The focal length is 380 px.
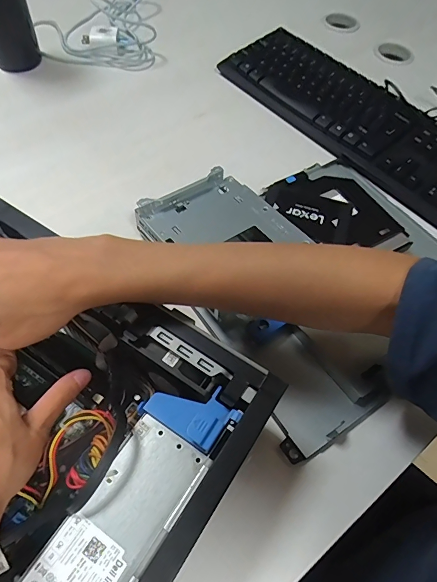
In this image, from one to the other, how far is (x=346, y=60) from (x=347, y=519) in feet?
2.63

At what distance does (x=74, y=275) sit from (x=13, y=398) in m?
0.09

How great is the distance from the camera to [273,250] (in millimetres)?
267

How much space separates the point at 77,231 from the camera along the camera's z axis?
1.396ft

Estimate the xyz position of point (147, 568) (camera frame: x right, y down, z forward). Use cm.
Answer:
(-3.9, 15.2, 19.4)

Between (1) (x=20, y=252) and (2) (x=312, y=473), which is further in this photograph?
(2) (x=312, y=473)

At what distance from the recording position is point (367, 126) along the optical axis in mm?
537

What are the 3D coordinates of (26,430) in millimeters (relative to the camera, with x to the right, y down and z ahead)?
(-121, 88, 225)

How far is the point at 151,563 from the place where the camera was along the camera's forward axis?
19.5cm

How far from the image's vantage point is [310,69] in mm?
603

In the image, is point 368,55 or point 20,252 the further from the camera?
point 368,55

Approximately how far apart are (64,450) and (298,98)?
0.55 m

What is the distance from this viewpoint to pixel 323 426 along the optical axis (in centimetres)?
33.7

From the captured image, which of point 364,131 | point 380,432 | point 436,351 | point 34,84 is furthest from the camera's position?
point 34,84

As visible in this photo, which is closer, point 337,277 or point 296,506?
point 337,277

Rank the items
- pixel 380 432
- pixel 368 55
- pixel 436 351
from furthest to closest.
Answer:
pixel 368 55
pixel 380 432
pixel 436 351

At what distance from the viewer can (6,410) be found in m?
0.22

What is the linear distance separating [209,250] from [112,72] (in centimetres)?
49.5

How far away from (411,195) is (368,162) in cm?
7.2

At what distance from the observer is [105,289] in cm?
25.3

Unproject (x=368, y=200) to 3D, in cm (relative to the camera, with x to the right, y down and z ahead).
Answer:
(17.7, -10.7, 46.6)

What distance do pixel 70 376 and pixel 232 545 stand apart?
186mm

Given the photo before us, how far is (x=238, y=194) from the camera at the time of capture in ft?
1.42
